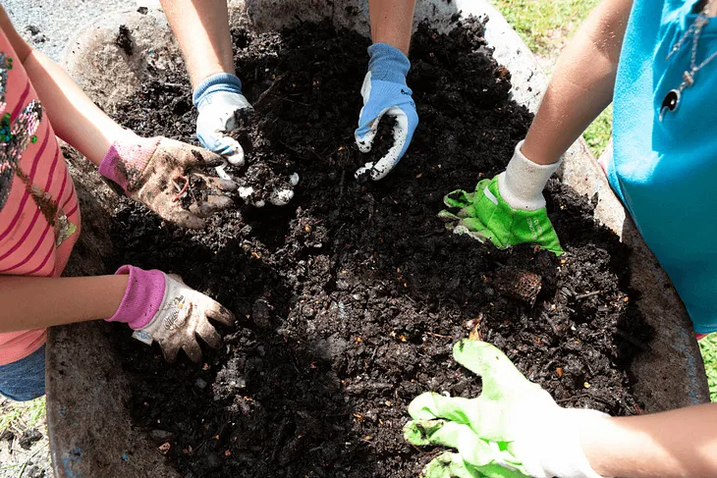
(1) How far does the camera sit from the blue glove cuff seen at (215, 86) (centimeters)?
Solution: 87.6 cm
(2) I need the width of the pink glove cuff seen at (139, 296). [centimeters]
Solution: 7.2 cm
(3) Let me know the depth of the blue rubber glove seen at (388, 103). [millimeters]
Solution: 879 mm
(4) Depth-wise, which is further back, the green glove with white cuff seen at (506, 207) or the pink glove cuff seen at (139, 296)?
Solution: the green glove with white cuff
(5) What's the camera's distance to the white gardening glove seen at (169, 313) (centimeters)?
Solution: 76.1 cm
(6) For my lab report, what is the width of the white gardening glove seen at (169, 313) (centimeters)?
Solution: 8.4 cm
